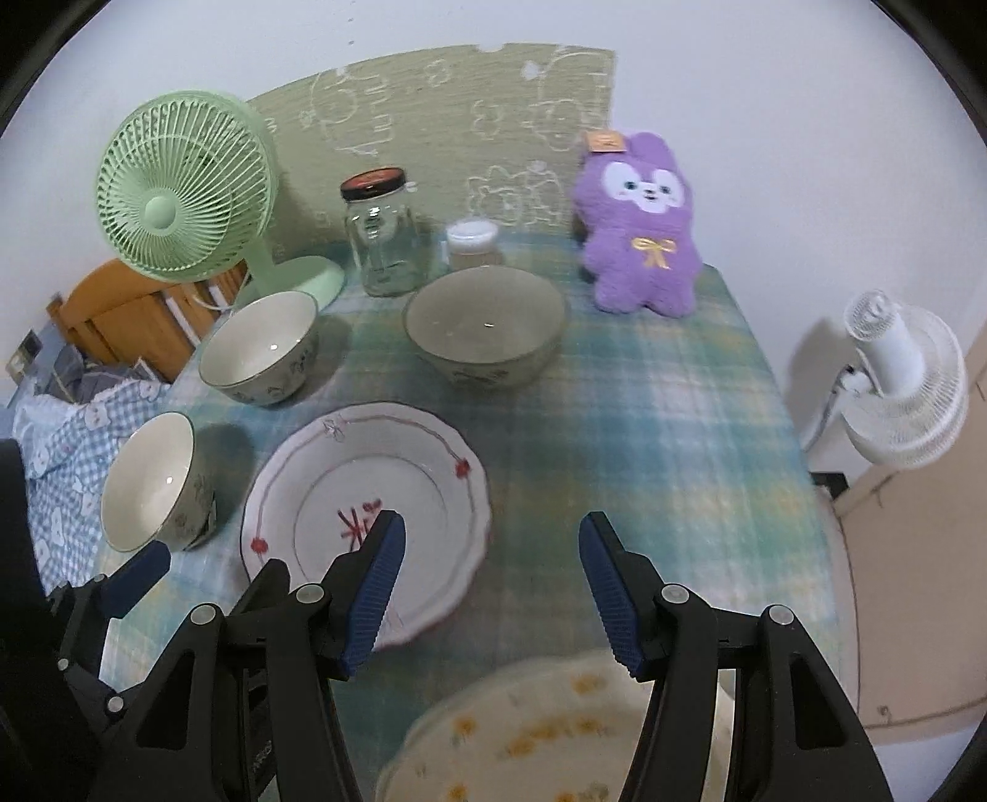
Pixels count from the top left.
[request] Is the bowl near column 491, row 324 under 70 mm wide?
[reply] No.
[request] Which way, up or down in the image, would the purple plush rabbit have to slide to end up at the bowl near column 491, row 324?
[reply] down
